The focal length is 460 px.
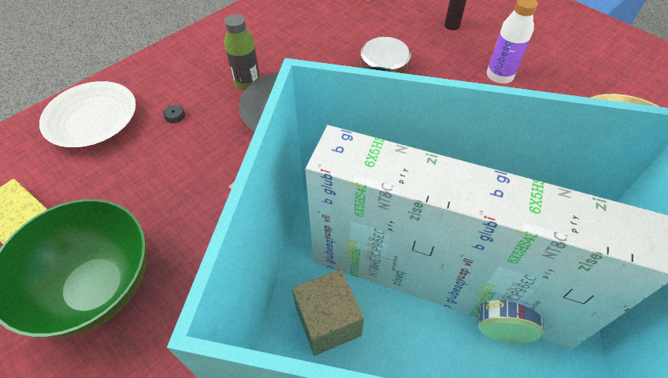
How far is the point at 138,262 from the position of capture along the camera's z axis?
1.822 ft

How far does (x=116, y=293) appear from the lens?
55.0 centimetres

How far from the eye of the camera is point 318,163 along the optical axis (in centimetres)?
41.9

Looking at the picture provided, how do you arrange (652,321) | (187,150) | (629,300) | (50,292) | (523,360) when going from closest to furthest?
(629,300) → (652,321) → (523,360) → (50,292) → (187,150)

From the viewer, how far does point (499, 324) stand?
47.4cm

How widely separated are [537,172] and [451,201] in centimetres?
18.2

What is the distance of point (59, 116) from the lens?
0.714 metres

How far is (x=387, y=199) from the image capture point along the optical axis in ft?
1.344

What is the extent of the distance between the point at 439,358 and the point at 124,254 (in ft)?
1.318

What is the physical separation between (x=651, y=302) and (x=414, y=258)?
226 mm

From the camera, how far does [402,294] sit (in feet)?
1.801

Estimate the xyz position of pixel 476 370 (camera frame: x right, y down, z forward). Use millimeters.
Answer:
(156, 199, 498)

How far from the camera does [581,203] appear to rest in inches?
15.46

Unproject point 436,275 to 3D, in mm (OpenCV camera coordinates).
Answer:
(110, 92, 487)

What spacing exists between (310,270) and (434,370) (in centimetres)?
18.3

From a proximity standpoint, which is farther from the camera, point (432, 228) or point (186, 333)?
point (432, 228)

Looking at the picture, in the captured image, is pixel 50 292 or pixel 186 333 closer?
pixel 186 333
